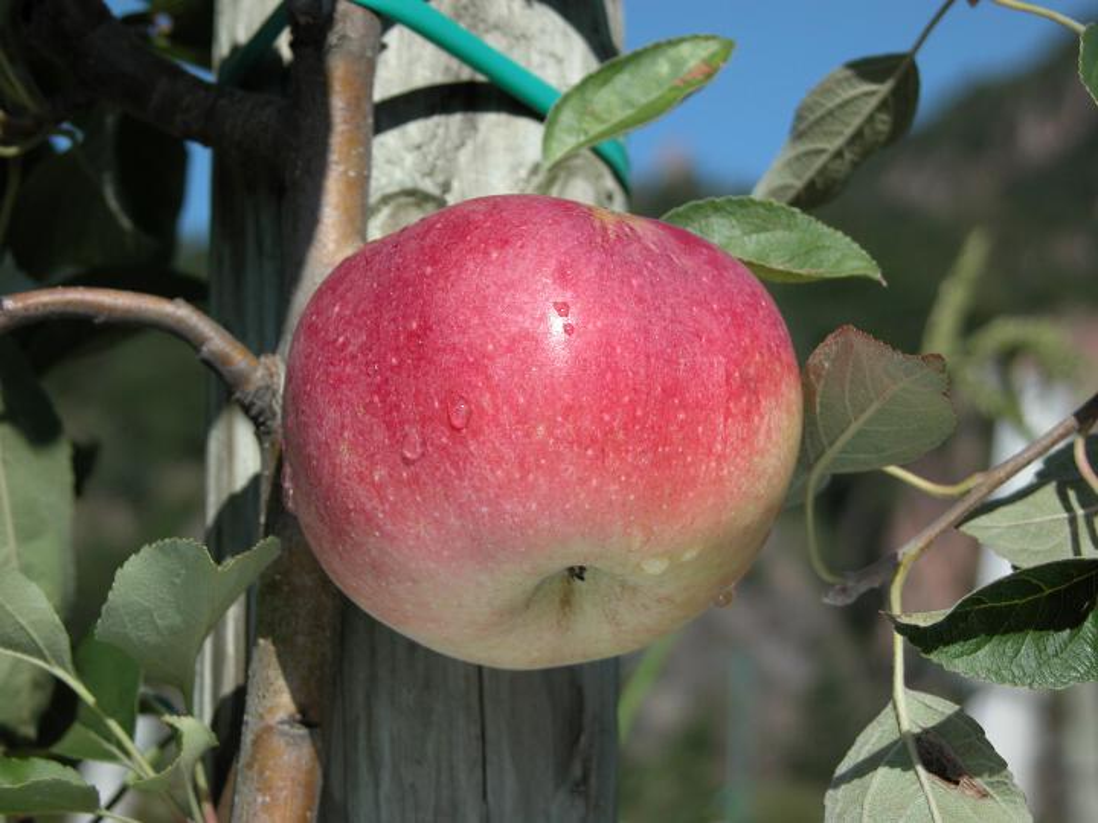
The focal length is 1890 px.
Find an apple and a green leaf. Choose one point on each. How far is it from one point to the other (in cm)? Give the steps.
Apple: at (540, 429), depth ~ 29.0 cm
Green leaf: at (775, 240), depth ~ 33.8 cm
Gap in the image plane ~ 5.3 cm
Depth gap = 33.8 - 29.0 = 4.8 cm
Distance = sqrt(gap in the image plane**2 + depth gap**2) = sqrt(5.3**2 + 4.8**2) = 7.2 cm
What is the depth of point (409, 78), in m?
0.37
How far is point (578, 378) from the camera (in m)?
0.29
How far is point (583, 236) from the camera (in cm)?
30.5
